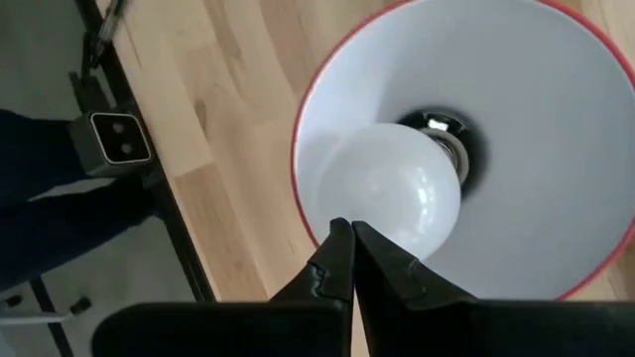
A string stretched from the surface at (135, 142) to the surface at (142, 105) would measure 1.6 inches.
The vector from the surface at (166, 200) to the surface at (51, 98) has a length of 52.2 inches.
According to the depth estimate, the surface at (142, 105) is 11.5 inches from the camera.
